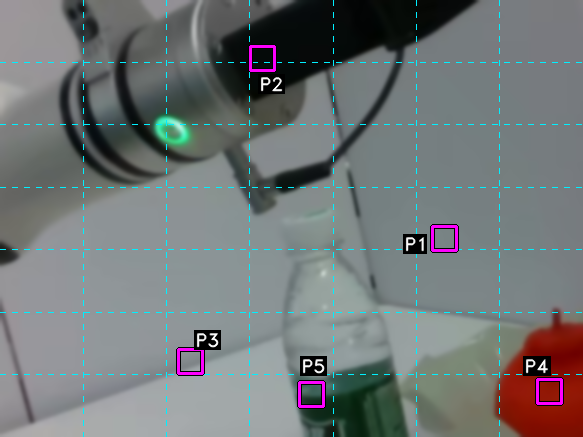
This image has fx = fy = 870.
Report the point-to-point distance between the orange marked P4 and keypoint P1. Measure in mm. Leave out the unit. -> 395
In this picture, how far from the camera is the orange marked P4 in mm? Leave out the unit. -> 515
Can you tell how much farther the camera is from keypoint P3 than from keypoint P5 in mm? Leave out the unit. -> 475
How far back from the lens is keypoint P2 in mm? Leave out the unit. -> 355
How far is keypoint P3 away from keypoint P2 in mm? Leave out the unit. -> 652
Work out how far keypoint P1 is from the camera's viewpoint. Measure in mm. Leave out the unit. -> 901
